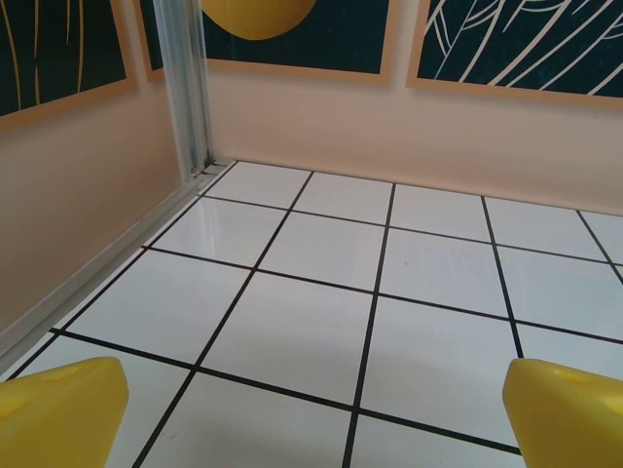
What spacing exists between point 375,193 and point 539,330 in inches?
8.65

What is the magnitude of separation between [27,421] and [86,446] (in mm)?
20

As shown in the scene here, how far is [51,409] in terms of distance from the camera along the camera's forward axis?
70mm

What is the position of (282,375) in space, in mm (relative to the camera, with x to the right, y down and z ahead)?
(-16, 85, 235)

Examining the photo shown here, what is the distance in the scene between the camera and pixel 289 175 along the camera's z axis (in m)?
0.469

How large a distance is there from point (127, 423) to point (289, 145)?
1.265 ft

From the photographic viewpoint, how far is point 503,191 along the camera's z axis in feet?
1.532

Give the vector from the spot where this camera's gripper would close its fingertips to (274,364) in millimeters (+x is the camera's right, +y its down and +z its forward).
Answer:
(-24, 46, 147)

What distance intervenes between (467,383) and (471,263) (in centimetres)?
12.8

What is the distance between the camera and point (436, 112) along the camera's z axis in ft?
1.453

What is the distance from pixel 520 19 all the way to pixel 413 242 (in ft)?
0.812

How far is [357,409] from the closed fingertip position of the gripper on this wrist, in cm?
14.2

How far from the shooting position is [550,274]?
32.4cm

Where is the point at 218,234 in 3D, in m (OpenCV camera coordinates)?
(-0.085, -0.002, 0.359)

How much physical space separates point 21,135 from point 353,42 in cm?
33.3

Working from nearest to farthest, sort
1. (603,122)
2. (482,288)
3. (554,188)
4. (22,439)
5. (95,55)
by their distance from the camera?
(22,439), (482,288), (95,55), (603,122), (554,188)

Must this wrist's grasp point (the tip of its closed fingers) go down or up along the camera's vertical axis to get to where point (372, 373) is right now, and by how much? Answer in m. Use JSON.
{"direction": "down", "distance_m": 0.051}

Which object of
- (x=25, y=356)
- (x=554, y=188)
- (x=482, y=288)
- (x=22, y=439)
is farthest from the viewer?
(x=554, y=188)

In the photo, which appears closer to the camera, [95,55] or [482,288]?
[482,288]

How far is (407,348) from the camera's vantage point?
0.836 feet

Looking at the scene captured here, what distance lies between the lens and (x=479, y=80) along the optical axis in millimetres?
414

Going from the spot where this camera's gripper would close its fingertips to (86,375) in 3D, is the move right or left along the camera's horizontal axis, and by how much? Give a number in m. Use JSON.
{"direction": "left", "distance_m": 0.049}

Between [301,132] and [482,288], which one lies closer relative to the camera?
[482,288]

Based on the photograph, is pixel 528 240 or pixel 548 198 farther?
pixel 548 198

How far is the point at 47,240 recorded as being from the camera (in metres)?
0.318

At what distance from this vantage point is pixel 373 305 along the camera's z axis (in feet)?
0.943

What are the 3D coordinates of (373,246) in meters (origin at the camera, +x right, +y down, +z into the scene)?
(0.058, 0.009, 0.352)
